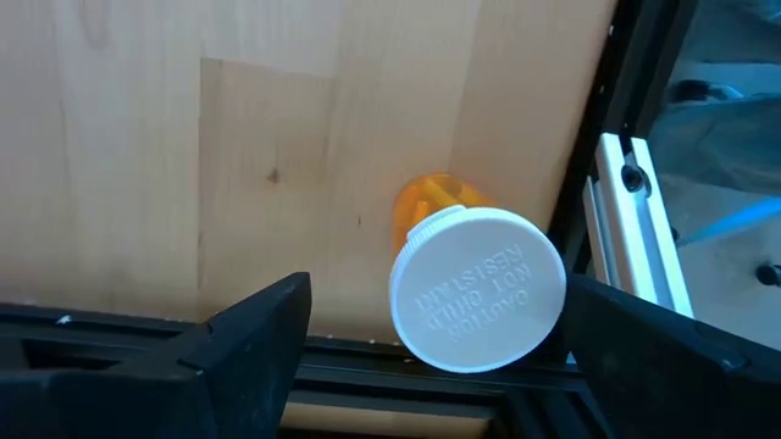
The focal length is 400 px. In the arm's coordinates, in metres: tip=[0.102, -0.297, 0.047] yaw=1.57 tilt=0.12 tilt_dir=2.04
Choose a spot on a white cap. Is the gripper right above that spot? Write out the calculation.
White cap: pixel (480, 289)
Where the gripper would land: (430, 291)
Offset right in the picture ≈ 0.008 m
Offset up in the picture ≈ 0.008 m
Picture right, in the arm's axes = (cos(yaw), sin(yaw)) = (cos(1.57), sin(1.57)) = (0.001, 1.000)
Picture up, in the arm's axes = (-sin(yaw), cos(yaw)) = (-1.000, 0.001)
Move = offset right · picture right + offset up · picture up = 0.008 · (0.001, 1.000) + 0.008 · (-1.000, 0.001) = (-0.008, 0.008) m
Target = tip + move = (0.102, -0.297) + (-0.008, 0.008) = (0.094, -0.289) m
Distance to move = √((-0.008)² + 0.008²) = 0.011 m
Lined up (within 0.02 m)? 0.011 < 0.02, so yes
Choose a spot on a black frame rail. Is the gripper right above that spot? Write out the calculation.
Black frame rail: pixel (594, 133)
Where the gripper would land: (430, 291)
Offset right in the picture ≈ 0.075 m
Offset up in the picture ≈ 0.038 m
Picture right, in the arm's axes = (cos(yaw), sin(yaw)) = (cos(1.57), sin(1.57)) = (0.001, 1.000)
Picture up, in the arm's axes = (-sin(yaw), cos(yaw)) = (-1.000, 0.001)
Move = offset right · picture right + offset up · picture up = 0.075 · (0.001, 1.000) + 0.038 · (-1.000, 0.001) = (-0.038, 0.075) m
Target = tip + move = (0.102, -0.297) + (-0.038, 0.075) = (0.064, -0.222) m
Distance to move = √((-0.038)² + 0.075²) = 0.084 m
Lined up (within 0.02 m)? 0.084 ≥ 0.02, so no
